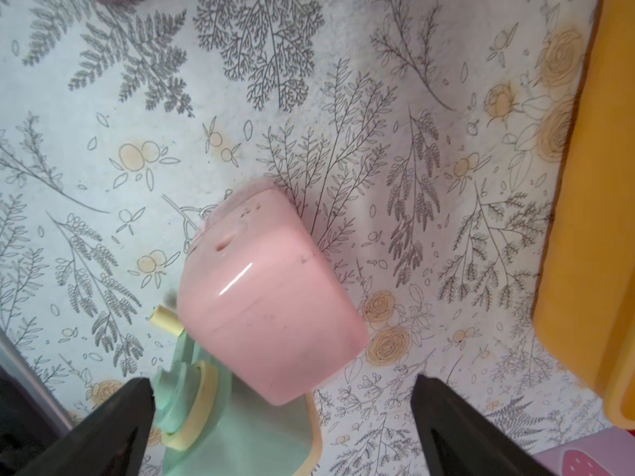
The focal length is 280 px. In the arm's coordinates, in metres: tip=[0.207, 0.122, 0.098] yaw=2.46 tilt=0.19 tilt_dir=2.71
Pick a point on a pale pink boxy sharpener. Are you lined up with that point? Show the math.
Pale pink boxy sharpener: at (267, 297)
Where the gripper would land: (276, 367)
Error right in the image ≈ -0.003 m
Error up in the image ≈ 0.031 m
Image right, in the arm's axes = (cos(yaw), sin(yaw)) = (cos(2.46), sin(2.46)) = (-0.777, 0.630)
Image up, in the arm's axes = (-sin(yaw), cos(yaw)) = (-0.630, -0.777)
Move = error right * image right + error up * image up = -0.003 * (-0.777, 0.630) + 0.031 * (-0.630, -0.777) = (-0.017, -0.026) m
Target = tip + move = (0.207, 0.122) + (-0.017, -0.026) = (0.190, 0.096) m
Length of the move = sqrt((-0.017)^2 + (-0.026)^2) = 0.031 m
Lined up (within 0.02 m)? 0.031 >= 0.02, so no
